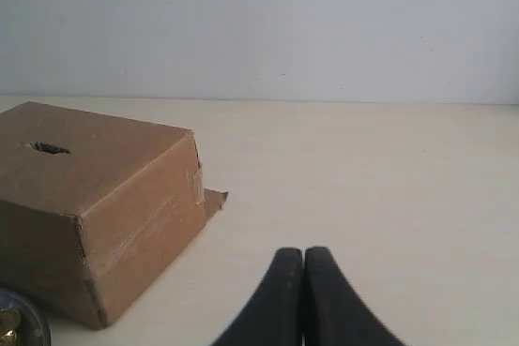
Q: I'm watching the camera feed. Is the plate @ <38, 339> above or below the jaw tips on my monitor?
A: In the picture, the plate @ <38, 339> is below the jaw tips.
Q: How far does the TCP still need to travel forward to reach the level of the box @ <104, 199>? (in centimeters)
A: Something like 17.8 centimeters.
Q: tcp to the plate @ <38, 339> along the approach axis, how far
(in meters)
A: About 0.157 meters along the axis.
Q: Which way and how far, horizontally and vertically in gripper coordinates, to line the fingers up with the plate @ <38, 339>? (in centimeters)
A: To center the plate @ <38, 339> on the tool axis, the gripper moves 17.8 centimeters to the left and 15.7 centimeters down.
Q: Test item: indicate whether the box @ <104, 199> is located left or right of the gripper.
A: Left for the box @ <104, 199>.
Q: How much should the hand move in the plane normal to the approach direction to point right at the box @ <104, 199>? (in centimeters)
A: Aligning the claw with the box @ <104, 199> in the end effector's frame takes 12.8 centimeters to the left and 6.2 centimeters down.
